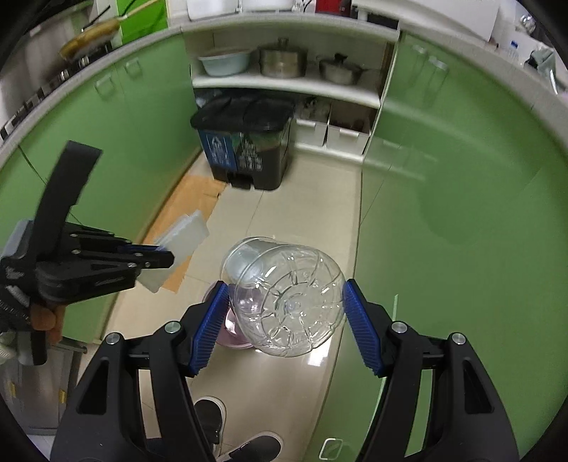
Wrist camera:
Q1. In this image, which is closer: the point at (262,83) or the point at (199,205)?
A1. The point at (262,83)

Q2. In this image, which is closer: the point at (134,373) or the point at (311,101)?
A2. The point at (134,373)

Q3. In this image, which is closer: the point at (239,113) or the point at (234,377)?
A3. The point at (234,377)

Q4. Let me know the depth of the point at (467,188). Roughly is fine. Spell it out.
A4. One hundred ninety-seven millimetres

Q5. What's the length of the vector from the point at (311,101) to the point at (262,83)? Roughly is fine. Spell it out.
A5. Three hundred twenty-nine millimetres

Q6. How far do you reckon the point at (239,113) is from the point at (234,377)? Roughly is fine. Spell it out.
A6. Nine hundred eighty-five millimetres

